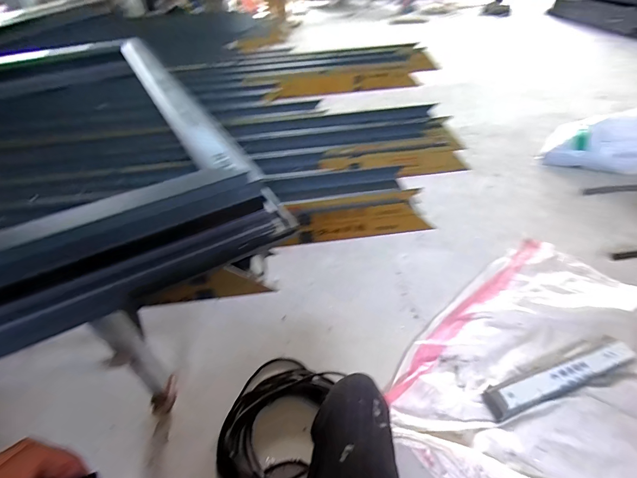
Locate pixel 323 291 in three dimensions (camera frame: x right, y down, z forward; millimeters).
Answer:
(20, 207, 1309)

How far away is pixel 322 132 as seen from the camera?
64.4 cm

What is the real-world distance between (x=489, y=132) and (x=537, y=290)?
1446 mm

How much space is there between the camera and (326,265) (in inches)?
55.95

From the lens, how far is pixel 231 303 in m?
1.249

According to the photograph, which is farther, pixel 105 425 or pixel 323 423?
pixel 105 425

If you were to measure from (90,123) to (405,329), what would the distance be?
1112 millimetres

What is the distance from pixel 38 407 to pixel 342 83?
46.31 inches

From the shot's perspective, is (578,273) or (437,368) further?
(578,273)

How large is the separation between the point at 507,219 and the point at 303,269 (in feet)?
3.285

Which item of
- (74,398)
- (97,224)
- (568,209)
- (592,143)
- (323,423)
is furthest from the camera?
(592,143)

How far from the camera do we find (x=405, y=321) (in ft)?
4.039

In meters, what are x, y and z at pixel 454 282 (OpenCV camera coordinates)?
(0.556, 0.177, 1.358)

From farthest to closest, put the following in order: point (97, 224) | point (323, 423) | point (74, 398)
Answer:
1. point (74, 398)
2. point (323, 423)
3. point (97, 224)

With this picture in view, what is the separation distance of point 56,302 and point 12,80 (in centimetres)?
67.0

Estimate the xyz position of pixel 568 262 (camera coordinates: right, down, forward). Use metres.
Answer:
(1.022, 0.096, 1.354)

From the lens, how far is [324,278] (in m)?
1.364

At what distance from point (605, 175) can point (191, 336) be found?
219.4 cm

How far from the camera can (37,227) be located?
0.276 metres

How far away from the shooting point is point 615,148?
179.6 centimetres

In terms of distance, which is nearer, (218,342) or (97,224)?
(97,224)

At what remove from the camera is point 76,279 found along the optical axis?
296 mm

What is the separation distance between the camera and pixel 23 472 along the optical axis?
21.7 cm
